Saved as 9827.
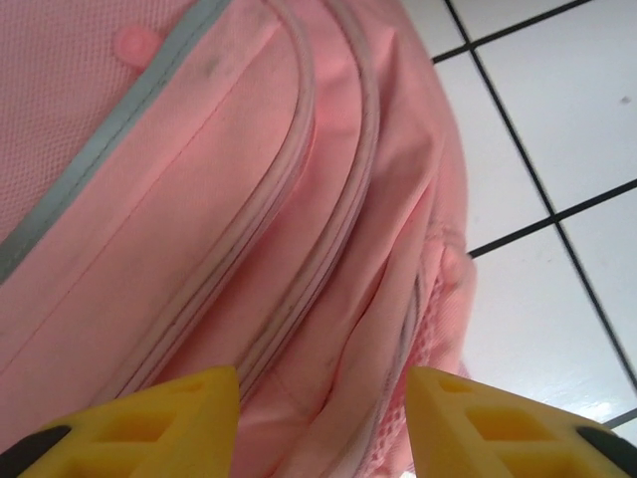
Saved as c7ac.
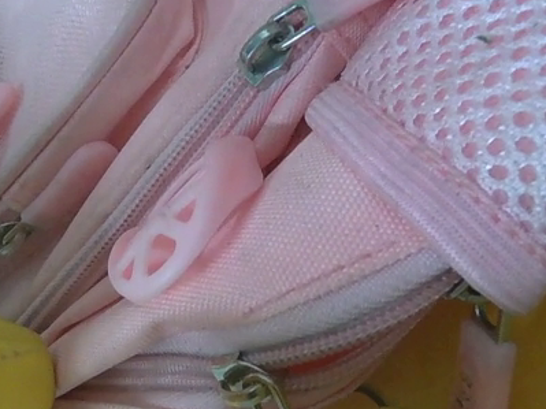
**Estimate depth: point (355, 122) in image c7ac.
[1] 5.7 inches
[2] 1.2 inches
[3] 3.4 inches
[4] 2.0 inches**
[3]

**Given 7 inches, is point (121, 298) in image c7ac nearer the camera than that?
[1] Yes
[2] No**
[1]

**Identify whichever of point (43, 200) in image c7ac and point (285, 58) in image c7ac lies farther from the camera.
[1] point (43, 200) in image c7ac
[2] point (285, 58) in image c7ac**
[1]

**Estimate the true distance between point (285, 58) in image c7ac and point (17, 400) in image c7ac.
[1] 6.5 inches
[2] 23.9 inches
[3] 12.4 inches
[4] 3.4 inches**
[4]

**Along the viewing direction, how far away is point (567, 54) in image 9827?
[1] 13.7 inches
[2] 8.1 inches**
[2]

